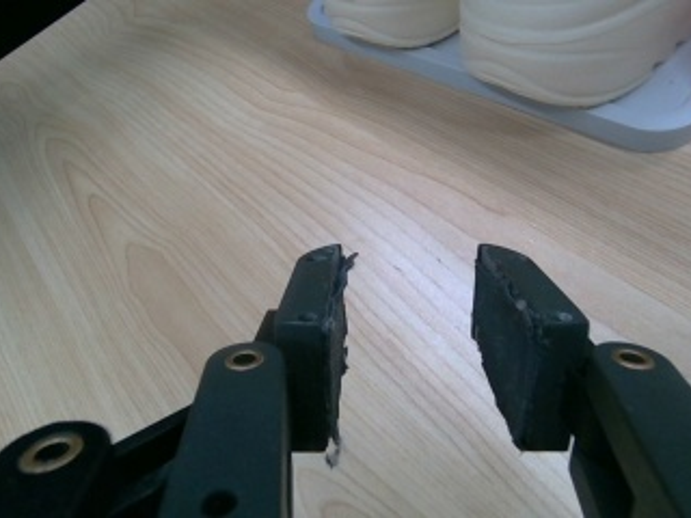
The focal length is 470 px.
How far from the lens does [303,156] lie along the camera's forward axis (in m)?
0.254

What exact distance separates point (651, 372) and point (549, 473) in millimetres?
97

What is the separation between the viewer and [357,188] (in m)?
0.230

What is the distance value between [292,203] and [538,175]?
0.117 m

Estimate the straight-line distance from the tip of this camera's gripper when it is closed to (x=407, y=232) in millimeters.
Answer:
99

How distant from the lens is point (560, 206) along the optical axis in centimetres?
19.0

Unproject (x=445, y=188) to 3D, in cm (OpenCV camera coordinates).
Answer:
(4.6, -3.2, 21.3)

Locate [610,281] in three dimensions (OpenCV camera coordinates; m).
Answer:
(0.098, 0.008, 0.168)

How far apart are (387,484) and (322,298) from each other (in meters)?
0.104

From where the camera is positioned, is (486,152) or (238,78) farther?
(238,78)

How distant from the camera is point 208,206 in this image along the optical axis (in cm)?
25.6

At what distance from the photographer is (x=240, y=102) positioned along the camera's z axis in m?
0.297

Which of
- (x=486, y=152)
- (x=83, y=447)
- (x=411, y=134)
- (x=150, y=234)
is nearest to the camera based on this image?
(x=83, y=447)

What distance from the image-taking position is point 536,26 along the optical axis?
17.2 centimetres

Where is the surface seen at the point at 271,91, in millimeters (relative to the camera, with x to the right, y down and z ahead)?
(-46, -103, 292)

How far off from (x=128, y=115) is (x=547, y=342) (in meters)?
0.333

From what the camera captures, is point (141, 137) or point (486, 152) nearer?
point (486, 152)

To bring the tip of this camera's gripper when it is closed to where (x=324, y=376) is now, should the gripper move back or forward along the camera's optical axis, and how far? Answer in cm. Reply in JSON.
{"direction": "back", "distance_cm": 3.6}

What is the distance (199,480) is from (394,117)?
22.3 cm

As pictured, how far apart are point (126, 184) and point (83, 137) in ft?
0.249

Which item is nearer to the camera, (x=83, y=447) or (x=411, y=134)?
(x=83, y=447)

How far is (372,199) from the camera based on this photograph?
0.223m

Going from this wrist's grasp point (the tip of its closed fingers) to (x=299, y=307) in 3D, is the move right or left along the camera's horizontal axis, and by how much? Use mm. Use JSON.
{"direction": "left", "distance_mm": 23}

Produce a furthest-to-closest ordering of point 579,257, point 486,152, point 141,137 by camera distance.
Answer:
point 141,137 > point 486,152 > point 579,257

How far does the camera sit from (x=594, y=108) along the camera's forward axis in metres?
0.195

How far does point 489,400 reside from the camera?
0.527 ft

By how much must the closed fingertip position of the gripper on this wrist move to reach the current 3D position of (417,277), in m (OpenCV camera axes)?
(0.015, 0.001, 0.083)
